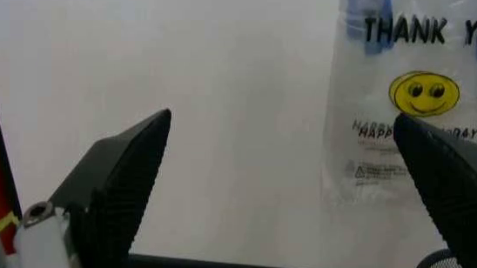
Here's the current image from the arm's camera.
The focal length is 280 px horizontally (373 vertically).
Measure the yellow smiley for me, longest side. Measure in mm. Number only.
119
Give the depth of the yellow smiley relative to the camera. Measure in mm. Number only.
483
